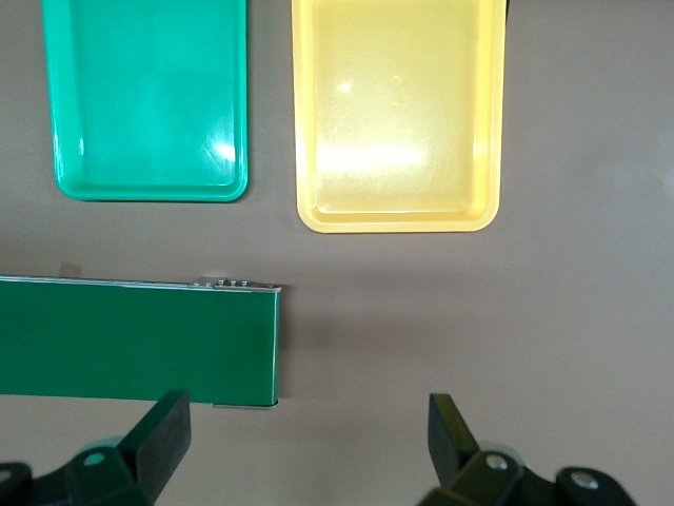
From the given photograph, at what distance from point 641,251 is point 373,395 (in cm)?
43.1

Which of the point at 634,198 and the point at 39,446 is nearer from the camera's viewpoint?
the point at 634,198

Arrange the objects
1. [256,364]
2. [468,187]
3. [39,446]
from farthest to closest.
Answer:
[39,446] → [468,187] → [256,364]

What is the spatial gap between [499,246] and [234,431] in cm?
46.7

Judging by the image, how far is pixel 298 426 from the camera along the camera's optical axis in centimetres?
59.7

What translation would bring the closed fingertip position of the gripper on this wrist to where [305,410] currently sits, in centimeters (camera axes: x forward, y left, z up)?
(43.0, 3.9, -16.8)

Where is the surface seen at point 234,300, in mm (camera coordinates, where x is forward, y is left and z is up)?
(506, 131, -57)

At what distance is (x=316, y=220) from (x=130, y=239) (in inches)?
10.33

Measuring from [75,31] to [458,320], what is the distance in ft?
2.12

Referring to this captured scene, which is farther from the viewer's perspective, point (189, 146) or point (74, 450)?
point (74, 450)

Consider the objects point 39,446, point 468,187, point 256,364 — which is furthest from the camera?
point 39,446

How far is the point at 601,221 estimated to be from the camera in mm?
561

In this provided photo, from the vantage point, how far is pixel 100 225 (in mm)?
559

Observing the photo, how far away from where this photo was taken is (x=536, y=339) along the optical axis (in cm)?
58.2

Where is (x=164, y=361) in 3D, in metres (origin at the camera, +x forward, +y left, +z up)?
(0.514, 0.221, -0.135)

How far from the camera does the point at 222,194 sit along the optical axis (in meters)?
0.54

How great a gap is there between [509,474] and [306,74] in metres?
0.52

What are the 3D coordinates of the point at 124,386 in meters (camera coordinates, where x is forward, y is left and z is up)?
(0.516, 0.274, -0.168)

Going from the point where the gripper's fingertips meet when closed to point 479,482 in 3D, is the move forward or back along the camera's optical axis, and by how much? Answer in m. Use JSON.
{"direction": "back", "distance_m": 0.067}

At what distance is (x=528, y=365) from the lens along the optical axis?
587mm

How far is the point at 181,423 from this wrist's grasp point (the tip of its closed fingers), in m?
0.05

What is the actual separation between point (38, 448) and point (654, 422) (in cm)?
91.5

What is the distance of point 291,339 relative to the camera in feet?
1.90

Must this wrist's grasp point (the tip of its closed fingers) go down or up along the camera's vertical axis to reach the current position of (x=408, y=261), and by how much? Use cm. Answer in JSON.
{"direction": "up", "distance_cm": 5.0}

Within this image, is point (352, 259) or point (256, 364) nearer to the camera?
point (256, 364)

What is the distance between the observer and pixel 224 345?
0.51 m

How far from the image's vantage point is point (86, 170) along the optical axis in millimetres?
550
